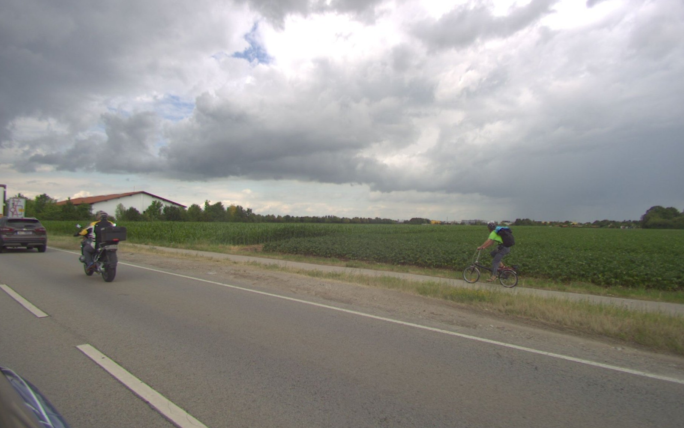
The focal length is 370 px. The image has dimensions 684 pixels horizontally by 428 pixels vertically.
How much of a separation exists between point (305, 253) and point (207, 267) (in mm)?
6687

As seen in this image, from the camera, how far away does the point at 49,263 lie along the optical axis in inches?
505

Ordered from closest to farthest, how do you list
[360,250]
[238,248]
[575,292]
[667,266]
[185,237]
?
[575,292] < [667,266] < [360,250] < [238,248] < [185,237]

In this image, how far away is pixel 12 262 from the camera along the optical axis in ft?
42.4

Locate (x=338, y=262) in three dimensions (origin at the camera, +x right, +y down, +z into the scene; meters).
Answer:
(-0.16, 2.00, 15.98)

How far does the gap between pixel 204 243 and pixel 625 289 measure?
72.1 ft

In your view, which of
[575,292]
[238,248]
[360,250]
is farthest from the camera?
[238,248]

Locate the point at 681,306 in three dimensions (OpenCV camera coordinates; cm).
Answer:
(729, 194, 826)

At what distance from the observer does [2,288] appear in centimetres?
767

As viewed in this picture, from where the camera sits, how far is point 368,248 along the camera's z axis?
1728 cm

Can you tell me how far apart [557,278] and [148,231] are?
28.2 metres

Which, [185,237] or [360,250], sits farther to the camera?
[185,237]

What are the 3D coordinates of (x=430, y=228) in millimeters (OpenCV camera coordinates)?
(13292, 2071, 56696)

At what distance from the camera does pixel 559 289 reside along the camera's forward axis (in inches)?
403

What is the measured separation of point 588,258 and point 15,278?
16365mm

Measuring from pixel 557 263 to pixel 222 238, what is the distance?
2060 centimetres

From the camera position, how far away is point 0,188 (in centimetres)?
2677

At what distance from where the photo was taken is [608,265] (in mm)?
10737

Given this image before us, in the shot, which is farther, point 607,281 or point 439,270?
point 439,270

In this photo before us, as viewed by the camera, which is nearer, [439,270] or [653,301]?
[653,301]

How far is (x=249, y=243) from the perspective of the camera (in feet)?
85.9

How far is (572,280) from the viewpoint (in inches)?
438

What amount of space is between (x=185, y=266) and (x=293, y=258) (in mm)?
5868
